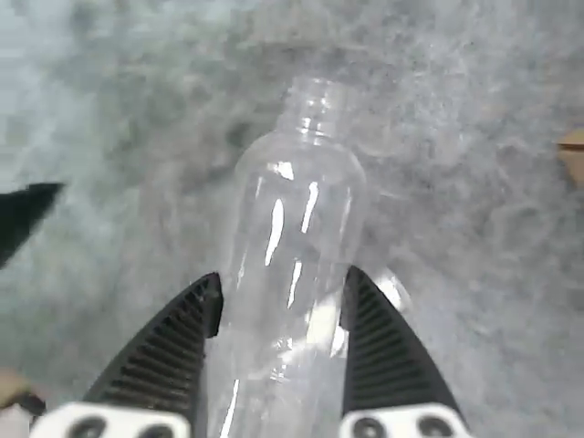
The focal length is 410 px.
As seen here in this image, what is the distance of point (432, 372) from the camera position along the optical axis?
0.091 metres

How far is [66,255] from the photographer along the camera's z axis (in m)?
0.180

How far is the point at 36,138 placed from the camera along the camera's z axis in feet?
0.549

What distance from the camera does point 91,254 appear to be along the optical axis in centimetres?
17.9

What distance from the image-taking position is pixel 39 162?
17.0 cm

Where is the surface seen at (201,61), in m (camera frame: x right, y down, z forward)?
(-0.038, -0.061, 0.160)

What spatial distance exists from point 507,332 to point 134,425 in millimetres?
168

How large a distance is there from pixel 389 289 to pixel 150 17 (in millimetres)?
147

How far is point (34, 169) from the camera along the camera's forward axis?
171 mm

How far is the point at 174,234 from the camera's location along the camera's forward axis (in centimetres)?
17.6

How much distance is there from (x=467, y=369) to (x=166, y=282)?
143 millimetres

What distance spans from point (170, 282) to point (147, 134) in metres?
0.064

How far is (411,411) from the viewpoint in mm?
78

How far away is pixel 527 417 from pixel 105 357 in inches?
7.95

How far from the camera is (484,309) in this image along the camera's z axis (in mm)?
186

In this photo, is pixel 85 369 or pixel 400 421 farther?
pixel 85 369

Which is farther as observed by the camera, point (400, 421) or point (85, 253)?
point (85, 253)

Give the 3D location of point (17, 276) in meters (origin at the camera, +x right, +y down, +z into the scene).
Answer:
(-0.125, 0.025, 0.183)

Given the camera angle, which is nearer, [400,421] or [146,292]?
[400,421]

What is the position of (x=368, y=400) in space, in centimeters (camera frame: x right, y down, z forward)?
(1.4, 3.8, 8.6)

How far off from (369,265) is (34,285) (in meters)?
0.149
